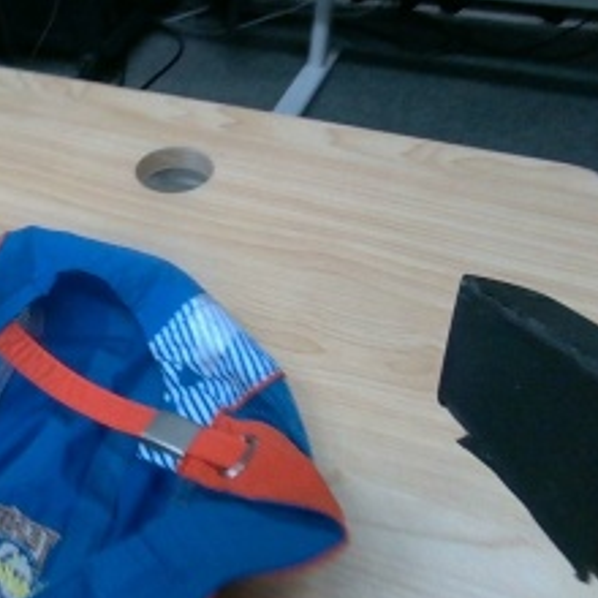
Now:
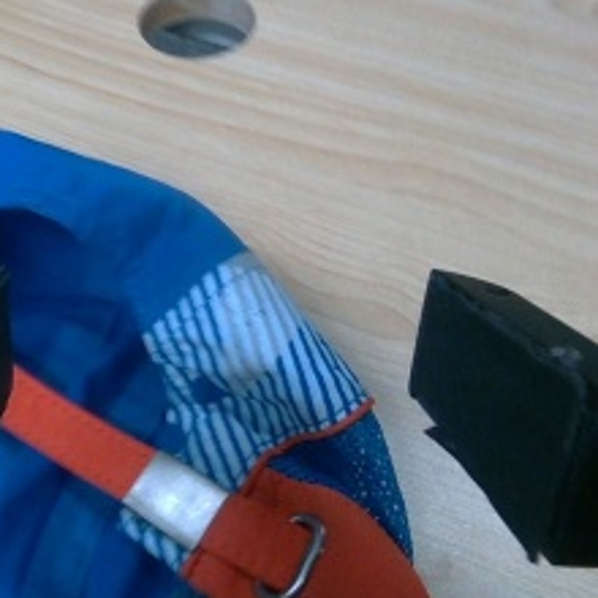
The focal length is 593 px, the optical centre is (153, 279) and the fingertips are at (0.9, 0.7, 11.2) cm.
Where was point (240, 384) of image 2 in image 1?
[206, 367]
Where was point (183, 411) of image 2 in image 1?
[174, 392]
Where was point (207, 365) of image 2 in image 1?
[187, 357]
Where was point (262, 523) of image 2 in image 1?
[222, 440]
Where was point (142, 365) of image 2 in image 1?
[148, 368]
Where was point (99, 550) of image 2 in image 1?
[124, 476]
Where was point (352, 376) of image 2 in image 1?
[270, 358]
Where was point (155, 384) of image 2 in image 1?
[157, 378]
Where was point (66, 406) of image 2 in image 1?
[101, 391]
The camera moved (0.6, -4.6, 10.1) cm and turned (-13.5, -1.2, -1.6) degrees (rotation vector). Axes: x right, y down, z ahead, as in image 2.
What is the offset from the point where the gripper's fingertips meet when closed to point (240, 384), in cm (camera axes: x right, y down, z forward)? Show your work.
Same point in image 1: (206, 367)
Lens distortion: small
With the camera's turn undone = (206, 367) rotated by (13.5, 1.2, 1.6) degrees = (218, 228)
Shift in y = 228 - 384 = -156 px
Pixels from centre = 228 - 279 = -51 px
Depth = (focal length * move down - pixels from centre * move ahead) / shift = (593 * (-4.6) - (-51) * 10.1) / (-156) = (-2727.8 - (-515.1)) / (-156) = -2212.7 / (-156) = 14.2 cm
Right of the camera = (x - centre x) * depth / focal length = (240 - 153) * 14.2 / 593 = 2.1 cm
Down from the camera = (y - centre y) * depth / focal length = (384 - 279) * 14.2 / 593 = 2.5 cm
From the fingertips = (right, down, depth) - fingertips = (2.1, 2.5, 14.2) - (0.9, 0.7, 11.2) = (1.2, 1.8, 3.0) cm
If I closed now, would that point be between the fingertips? no
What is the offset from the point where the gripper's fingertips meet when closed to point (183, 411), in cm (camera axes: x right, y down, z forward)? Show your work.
Same point in image 1: (174, 392)
Lens distortion: small
With the camera's turn undone = (174, 392) rotated by (13.5, 1.2, 1.6) degrees = (185, 252)
Shift in y = 252 - 411 = -159 px
Pixels from centre = 252 - 279 = -27 px
Depth = (focal length * move down - pixels from centre * move ahead) / shift = (593 * (-4.6) - (-27) * 10.1) / (-159) = (-2727.8 - (-272.7)) / (-159) = -2455.1 / (-159) = 15.4 cm
Right of the camera = (x - centre x) * depth / focal length = (183 - 153) * 15.4 / 593 = 0.8 cm
Down from the camera = (y - centre y) * depth / focal length = (411 - 279) * 15.4 / 593 = 3.4 cm
From the fingertips = (right, down, depth) - fingertips = (0.8, 3.4, 15.4) - (0.9, 0.7, 11.2) = (-0.1, 2.7, 4.2) cm
If I closed now, would that point be between the fingertips? no
